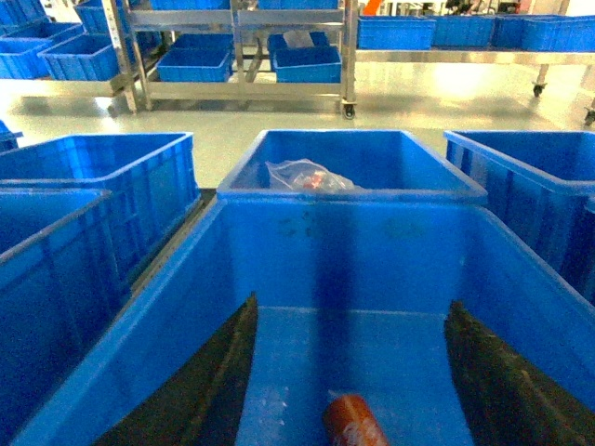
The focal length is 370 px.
Question: What distance separates the orange cap at (352, 421) from the camera? Measure in m. Just the number.
Answer: 0.314

Question: How much distance separates the camera from point (158, 147)? Measure in m. Just the number.
Answer: 0.920

Question: From point (495, 268), how far is the orange cap at (352, 421)? Measure in m. Just the number.
Answer: 0.213

Question: How far back from the lens is point (334, 307)? Measure in m. Just the number.
Answer: 0.506

Question: In this picture, how far from the camera is point (495, 268)? Measure in m. Just the number.
Answer: 0.388

Question: Tell me how far into the scene point (22, 165) sits, measured from the camera. Measure in m. Just the number.
Answer: 0.776

Question: Find the depth of point (14, 309). Measure in m. Just the number.
Answer: 0.339

